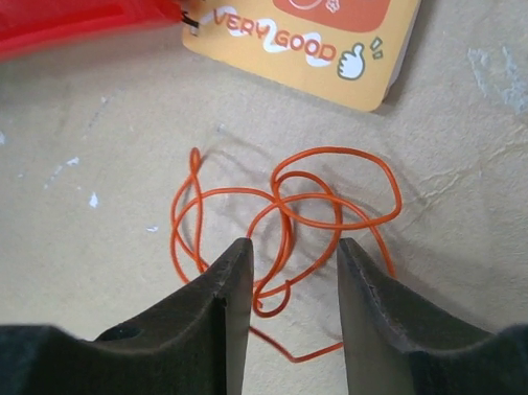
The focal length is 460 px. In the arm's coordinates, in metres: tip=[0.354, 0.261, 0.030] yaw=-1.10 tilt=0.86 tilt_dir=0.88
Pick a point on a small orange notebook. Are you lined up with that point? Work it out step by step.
Small orange notebook: pixel (304, 6)
Going straight down, the gripper lands at: (315, 235)
Offset right in the picture ≈ 0.000 m
Offset up in the picture ≈ 0.077 m
Picture right, in the arm's axes = (cos(yaw), sin(yaw)) = (cos(-1.10), sin(-1.10)) = (0.454, -0.891)
Picture up, in the arm's axes = (-sin(yaw), cos(yaw)) = (0.891, 0.454)
Move = offset right × picture right + offset up × picture up = 0.000 × (0.454, -0.891) + 0.077 × (0.891, 0.454) = (0.069, 0.035) m
New position = tip + move = (0.354, 0.261) + (0.069, 0.035) = (0.423, 0.296) m
Distance to move = √(0.069² + 0.035²) = 0.077 m
Lined up (within 0.02 m)? 0.077 ≥ 0.02, so no
